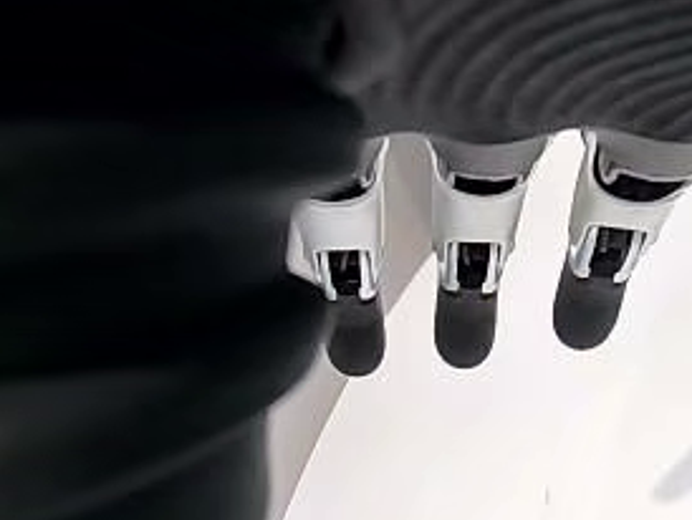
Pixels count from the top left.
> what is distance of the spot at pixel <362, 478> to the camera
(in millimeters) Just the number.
585
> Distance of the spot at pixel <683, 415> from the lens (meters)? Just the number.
0.259
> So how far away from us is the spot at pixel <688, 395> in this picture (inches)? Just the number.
10.2
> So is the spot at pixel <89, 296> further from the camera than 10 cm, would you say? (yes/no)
no
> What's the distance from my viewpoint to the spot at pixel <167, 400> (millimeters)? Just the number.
53
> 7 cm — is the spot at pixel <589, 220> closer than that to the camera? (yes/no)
no
